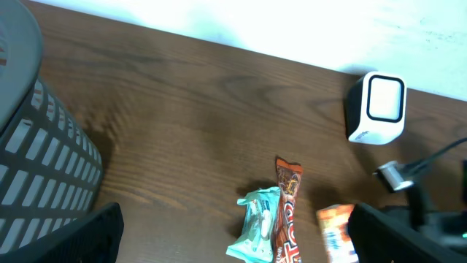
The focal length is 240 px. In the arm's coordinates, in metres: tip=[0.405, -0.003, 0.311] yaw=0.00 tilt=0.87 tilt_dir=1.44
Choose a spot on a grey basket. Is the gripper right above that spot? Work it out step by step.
Grey basket: at (51, 160)
Spot straight below the gripper: (203, 228)
Offset right in the picture ≈ -0.155 m
Offset up in the picture ≈ 0.056 m
Picture right, in the arm's axes = (cos(yaw), sin(yaw)) = (cos(0.00), sin(0.00)) = (1.000, 0.000)
Picture up, in the arm's axes = (-sin(yaw), cos(yaw)) = (0.000, 1.000)
Move = offset right × picture right + offset up × picture up = -0.155 × (1.000, 0.000) + 0.056 × (0.000, 1.000) = (-0.155, 0.056) m
Target = tip + move = (0.405, -0.003) + (-0.155, 0.056) = (0.250, 0.053) m
Length of the move = √((-0.155)² + 0.056²) = 0.165 m
Lined up (within 0.02 m)? 0.165 ≥ 0.02, so no
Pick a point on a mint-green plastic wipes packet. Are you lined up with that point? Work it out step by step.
Mint-green plastic wipes packet: at (252, 248)
Spot straight below the gripper: (203, 228)
Offset right in the picture ≈ 0.071 m
Offset up in the picture ≈ -0.028 m
Picture right, in the arm's axes = (cos(yaw), sin(yaw)) = (cos(0.00), sin(0.00)) = (1.000, 0.000)
Picture up, in the arm's axes = (-sin(yaw), cos(yaw)) = (0.000, 1.000)
Move = offset right × picture right + offset up × picture up = 0.071 × (1.000, 0.000) + (-0.028) × (0.000, 1.000) = (0.071, -0.028) m
Target = tip + move = (0.405, -0.003) + (0.071, -0.028) = (0.476, -0.031) m
Length of the move = √(0.071² + (-0.028)²) = 0.076 m
Lined up (within 0.02 m)? 0.076 ≥ 0.02, so no
